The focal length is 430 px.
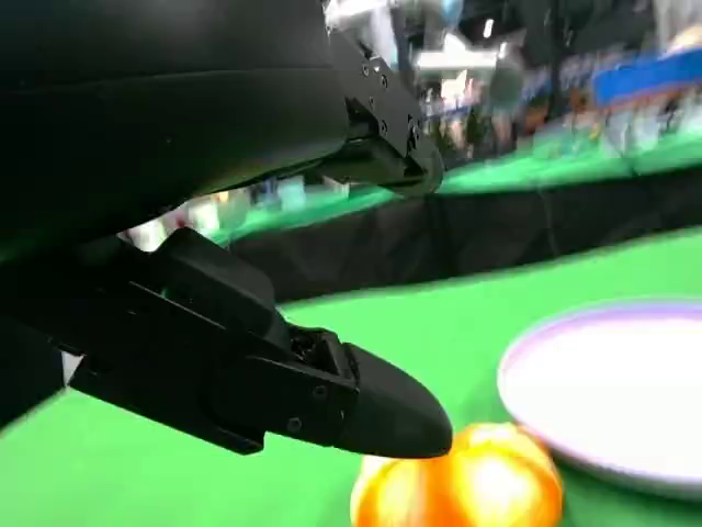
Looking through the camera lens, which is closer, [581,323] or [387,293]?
[581,323]

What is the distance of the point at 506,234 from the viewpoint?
36.26 inches

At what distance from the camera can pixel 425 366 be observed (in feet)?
1.27

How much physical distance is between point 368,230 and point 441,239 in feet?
0.55

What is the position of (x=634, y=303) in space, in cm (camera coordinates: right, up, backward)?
(23.4, -3.3, -36.1)

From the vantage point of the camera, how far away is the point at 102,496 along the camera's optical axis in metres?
0.32

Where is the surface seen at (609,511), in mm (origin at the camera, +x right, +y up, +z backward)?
(120, -117, -203)

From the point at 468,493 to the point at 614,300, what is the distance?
0.31 m

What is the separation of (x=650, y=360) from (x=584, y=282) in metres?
0.18

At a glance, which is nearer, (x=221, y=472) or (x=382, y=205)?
(x=221, y=472)

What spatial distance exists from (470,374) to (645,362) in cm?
12.4

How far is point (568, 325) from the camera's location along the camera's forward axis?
352 mm

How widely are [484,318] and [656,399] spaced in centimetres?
19.6

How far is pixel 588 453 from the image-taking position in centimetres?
21.2

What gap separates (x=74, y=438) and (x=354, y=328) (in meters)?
0.31

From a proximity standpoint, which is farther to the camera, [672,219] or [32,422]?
[672,219]

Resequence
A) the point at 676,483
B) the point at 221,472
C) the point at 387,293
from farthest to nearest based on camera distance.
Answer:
the point at 387,293 → the point at 221,472 → the point at 676,483

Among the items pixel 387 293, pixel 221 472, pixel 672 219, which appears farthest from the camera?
pixel 672 219

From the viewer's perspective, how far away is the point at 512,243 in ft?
3.01

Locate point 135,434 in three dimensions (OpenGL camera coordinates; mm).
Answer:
(-210, -161, -407)

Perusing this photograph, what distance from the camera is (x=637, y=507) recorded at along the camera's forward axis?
0.660ft

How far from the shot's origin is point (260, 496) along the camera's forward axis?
27.8 centimetres

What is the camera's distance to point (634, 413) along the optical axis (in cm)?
25.7
